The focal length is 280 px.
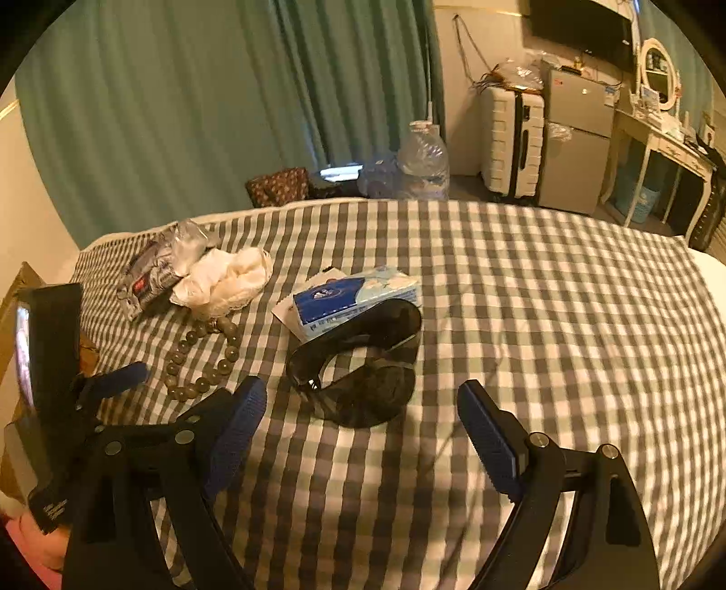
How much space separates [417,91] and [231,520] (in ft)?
5.911

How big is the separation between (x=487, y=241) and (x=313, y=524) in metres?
0.233

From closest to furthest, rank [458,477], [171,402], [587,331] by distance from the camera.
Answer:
[458,477]
[587,331]
[171,402]

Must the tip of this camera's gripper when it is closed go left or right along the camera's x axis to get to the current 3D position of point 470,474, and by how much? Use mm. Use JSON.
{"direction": "right", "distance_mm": 55}

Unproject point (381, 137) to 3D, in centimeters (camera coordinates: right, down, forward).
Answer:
(11.0, -103.5, 152.5)

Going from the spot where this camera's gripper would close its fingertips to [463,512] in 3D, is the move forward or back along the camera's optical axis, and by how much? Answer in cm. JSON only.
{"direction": "back", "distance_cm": 2.4}

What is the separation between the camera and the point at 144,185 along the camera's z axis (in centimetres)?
63.2

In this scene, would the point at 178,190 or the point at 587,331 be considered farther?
the point at 178,190

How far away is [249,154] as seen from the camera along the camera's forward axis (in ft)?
3.747

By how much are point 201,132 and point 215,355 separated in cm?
106.8

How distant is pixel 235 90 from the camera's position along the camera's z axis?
914mm

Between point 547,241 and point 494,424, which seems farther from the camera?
point 547,241

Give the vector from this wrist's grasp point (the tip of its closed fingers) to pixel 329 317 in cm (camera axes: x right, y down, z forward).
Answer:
(-2.0, -2.8, 2.2)

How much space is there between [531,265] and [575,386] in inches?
4.01

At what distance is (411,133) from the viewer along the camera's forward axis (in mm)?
1068

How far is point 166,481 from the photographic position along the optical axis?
45 mm

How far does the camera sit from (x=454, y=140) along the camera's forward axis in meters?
1.365

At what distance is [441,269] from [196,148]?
107.6 cm

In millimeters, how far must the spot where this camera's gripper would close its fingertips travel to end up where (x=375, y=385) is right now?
6

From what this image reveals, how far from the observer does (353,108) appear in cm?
140.9

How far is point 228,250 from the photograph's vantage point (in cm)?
26.5

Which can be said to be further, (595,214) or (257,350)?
(595,214)

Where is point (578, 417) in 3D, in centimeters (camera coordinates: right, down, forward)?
(12.7, 6.7, 11.8)

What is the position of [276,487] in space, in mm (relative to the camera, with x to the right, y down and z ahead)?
(-49, 105, 128)

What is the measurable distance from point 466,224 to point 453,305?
0.275 ft

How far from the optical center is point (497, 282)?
0.188 metres

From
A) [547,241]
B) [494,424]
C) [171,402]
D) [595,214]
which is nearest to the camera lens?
[494,424]
